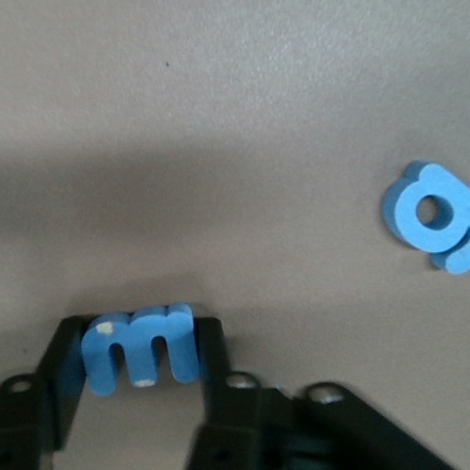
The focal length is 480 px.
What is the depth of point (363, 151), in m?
0.15
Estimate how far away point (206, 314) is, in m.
0.15
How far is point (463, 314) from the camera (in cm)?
15.0
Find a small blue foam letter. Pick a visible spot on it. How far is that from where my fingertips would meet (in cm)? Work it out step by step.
Where the fingertips would meet: at (141, 350), depth: about 16.4 cm
Small blue foam letter: at (460, 235), depth: about 14.2 cm
Ahead = object depth - fingertip depth = 14.2 - 16.4 = -2.2 cm
Right of the fingertips: about 9.7 cm
Down from the fingertips: about -4.2 cm
Total distance = sqrt(ahead^2 + right^2 + down^2) = sqrt((-2.2)^2 + 9.7^2 + (-4.2)^2) = 10.8 cm
